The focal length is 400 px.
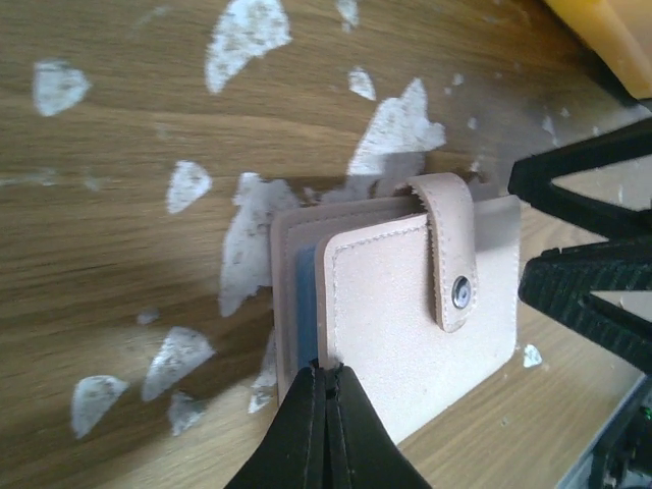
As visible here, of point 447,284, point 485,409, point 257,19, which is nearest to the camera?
point 257,19

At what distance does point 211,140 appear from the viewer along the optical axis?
0.09m

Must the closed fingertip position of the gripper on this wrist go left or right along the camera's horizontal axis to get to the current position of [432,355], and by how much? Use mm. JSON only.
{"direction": "right", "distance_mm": 32}

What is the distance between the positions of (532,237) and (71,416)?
0.20m

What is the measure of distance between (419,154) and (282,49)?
0.06 m

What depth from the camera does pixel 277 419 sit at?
2.67 inches

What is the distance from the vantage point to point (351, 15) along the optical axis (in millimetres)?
104

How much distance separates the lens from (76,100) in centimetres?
6.9

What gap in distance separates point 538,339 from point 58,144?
24.2cm

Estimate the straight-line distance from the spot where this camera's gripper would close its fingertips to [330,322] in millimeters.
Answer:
20

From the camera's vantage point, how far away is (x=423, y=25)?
0.401ft

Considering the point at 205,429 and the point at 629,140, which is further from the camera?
the point at 629,140

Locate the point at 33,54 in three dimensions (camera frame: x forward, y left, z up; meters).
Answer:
(0.064, 0.047, 0.032)

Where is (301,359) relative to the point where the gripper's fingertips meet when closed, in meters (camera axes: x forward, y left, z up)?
(0.010, 0.007, 0.005)

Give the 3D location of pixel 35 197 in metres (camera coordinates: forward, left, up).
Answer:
(0.067, 0.049, 0.009)

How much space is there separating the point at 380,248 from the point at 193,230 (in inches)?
1.72

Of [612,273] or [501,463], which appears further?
[501,463]

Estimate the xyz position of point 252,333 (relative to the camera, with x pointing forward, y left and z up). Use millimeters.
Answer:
(100, 18, -21)

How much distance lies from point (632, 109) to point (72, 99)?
32.9cm

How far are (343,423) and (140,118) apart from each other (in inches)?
2.63

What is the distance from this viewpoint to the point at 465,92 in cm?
14.2

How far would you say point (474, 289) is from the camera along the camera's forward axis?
0.12m

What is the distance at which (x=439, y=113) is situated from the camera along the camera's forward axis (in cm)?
13.4

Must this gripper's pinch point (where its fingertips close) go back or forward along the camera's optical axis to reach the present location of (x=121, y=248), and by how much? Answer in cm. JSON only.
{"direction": "back", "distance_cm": 1.8}

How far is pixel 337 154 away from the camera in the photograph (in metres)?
0.11

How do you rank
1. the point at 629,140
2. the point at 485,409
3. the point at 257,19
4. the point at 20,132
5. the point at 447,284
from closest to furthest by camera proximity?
the point at 20,132
the point at 257,19
the point at 447,284
the point at 629,140
the point at 485,409

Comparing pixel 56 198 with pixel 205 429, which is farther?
pixel 205 429
